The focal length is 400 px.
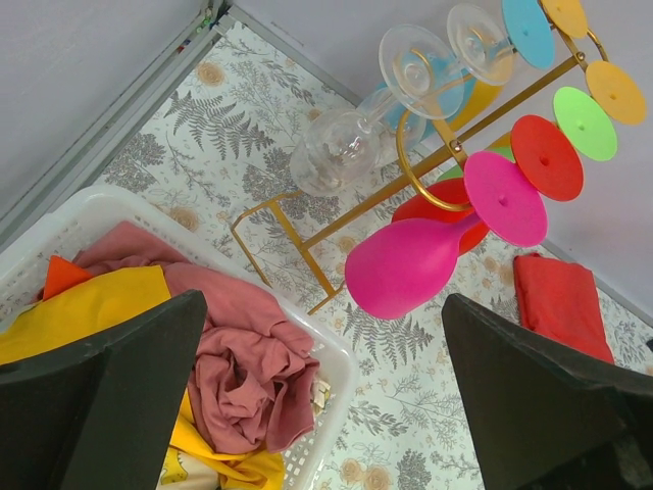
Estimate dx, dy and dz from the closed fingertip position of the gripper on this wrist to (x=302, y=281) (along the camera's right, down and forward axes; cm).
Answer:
(-3.3, 2.5, 41.1)

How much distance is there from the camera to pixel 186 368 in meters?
0.131

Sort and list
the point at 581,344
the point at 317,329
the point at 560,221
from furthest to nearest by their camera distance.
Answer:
the point at 560,221 > the point at 581,344 > the point at 317,329

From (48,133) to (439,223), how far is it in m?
0.437

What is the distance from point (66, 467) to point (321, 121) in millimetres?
309

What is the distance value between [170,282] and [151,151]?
0.225 metres

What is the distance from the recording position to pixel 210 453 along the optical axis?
352 millimetres

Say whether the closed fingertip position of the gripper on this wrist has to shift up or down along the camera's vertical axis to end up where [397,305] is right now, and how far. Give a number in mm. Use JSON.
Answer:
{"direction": "down", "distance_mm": 31}

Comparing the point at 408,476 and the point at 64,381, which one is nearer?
the point at 64,381

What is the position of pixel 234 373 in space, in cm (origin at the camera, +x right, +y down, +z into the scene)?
(-9.3, 12.1, 38.9)

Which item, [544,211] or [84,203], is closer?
[544,211]

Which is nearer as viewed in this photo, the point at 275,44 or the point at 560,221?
the point at 275,44

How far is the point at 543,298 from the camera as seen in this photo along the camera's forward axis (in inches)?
28.21

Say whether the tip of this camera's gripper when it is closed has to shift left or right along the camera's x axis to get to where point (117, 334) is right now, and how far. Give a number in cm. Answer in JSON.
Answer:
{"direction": "left", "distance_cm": 4.9}

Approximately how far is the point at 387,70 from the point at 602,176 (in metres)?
0.584

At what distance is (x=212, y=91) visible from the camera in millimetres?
586

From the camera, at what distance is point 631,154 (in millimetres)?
599

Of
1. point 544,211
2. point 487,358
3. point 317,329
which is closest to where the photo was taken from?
point 487,358

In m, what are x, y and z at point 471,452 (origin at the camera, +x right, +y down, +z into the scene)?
(0.217, 0.307, 0.596)

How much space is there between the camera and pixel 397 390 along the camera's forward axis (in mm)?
574

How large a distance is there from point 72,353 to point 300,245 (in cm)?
43.3

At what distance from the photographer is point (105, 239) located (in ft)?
1.322

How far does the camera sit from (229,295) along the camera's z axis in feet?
1.313

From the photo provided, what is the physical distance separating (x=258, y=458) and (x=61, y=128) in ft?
1.405

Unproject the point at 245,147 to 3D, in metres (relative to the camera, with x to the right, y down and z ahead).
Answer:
(-0.123, -0.151, 0.582)

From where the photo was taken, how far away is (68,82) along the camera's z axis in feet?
1.386

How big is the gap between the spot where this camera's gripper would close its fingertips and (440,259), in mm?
195
